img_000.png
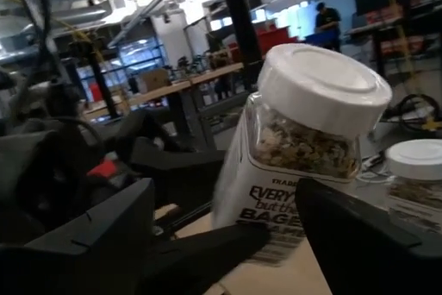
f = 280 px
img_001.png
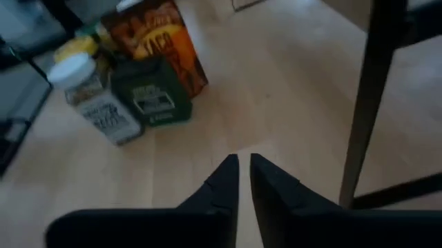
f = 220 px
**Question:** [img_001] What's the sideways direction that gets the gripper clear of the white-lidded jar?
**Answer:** Right.

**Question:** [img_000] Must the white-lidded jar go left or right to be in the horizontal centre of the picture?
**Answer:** Left.

